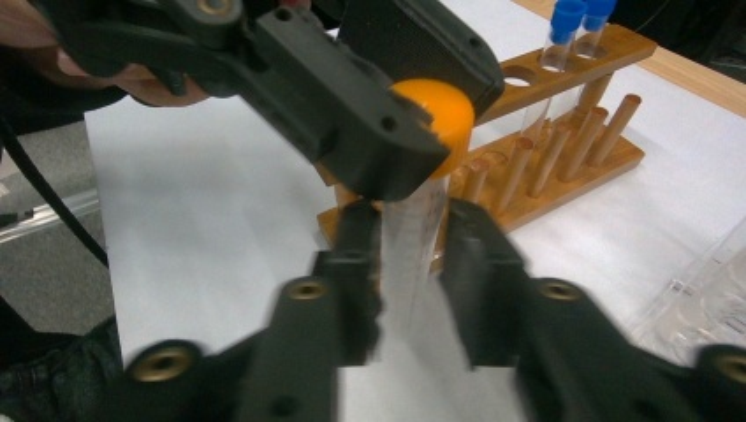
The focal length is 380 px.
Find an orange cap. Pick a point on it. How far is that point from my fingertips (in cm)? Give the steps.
Where the fingertips would meet: pixel (402, 233), depth: about 11.2 cm
Orange cap: pixel (444, 101), depth: about 8.0 cm
Ahead = object depth - fingertip depth = 8.0 - 11.2 = -3.2 cm
Right of the fingertips: about 0.6 cm
Down from the fingertips: about -3.0 cm
Total distance = sqrt(ahead^2 + right^2 + down^2) = sqrt((-3.2)^2 + 0.6^2 + (-3.0)^2) = 4.4 cm
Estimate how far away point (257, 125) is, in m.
0.341
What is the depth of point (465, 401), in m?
0.193
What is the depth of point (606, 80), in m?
0.268
